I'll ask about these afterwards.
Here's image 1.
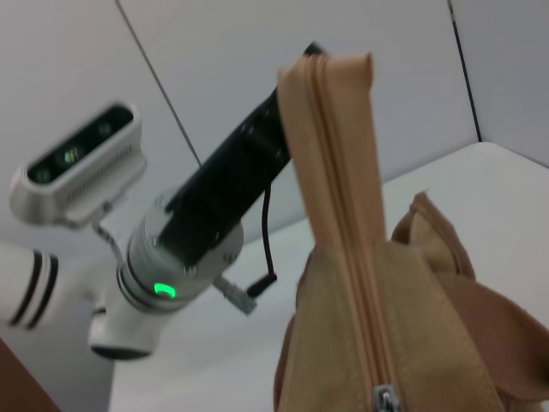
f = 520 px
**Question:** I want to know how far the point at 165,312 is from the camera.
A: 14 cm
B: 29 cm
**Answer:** B

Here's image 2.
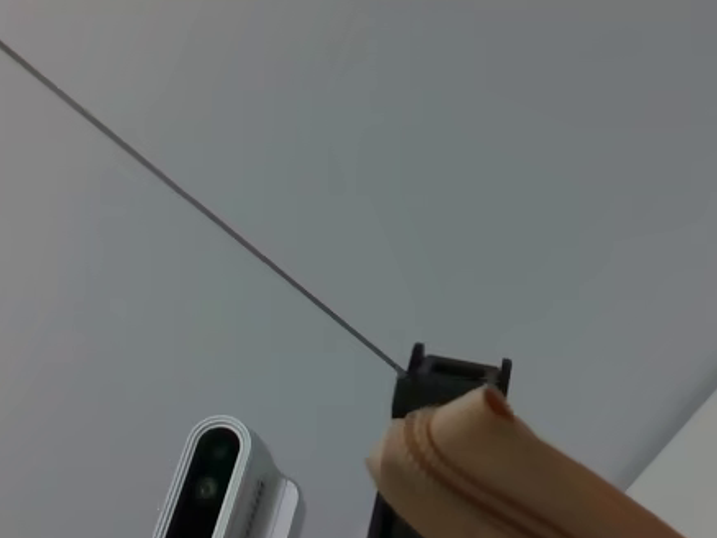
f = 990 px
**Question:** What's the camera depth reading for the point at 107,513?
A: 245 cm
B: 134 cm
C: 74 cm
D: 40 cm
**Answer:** C

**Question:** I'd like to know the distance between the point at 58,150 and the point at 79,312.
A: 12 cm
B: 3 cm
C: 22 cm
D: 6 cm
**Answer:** A

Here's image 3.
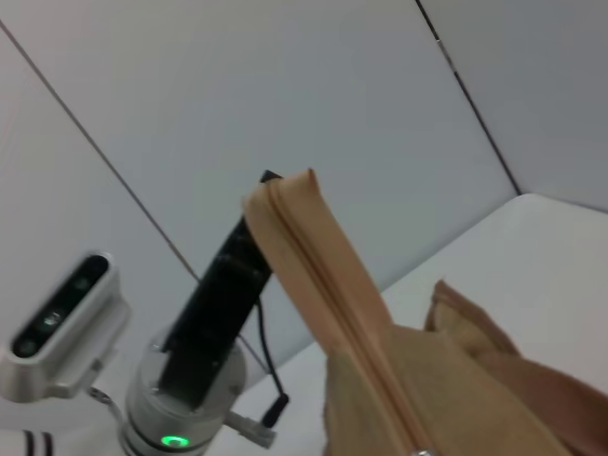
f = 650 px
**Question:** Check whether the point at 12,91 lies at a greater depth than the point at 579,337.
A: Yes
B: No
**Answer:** A

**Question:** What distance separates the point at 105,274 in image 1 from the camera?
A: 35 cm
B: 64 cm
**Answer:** A

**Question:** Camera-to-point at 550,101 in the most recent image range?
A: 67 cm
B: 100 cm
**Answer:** A

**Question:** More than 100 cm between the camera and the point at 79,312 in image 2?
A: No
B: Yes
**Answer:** A

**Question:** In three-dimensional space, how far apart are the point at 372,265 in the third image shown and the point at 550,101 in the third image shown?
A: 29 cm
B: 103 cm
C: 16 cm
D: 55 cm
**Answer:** A

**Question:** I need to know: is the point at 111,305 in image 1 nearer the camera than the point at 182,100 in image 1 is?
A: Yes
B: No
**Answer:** A

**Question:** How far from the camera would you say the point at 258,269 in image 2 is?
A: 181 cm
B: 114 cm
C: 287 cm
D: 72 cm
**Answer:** D

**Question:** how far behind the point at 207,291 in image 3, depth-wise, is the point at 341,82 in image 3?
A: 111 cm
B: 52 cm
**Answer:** B

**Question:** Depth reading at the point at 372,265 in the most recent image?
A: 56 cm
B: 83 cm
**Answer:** B

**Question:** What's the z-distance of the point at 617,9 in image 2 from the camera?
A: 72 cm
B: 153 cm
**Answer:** A

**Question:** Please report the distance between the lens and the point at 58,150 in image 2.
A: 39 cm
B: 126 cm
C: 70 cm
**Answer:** C

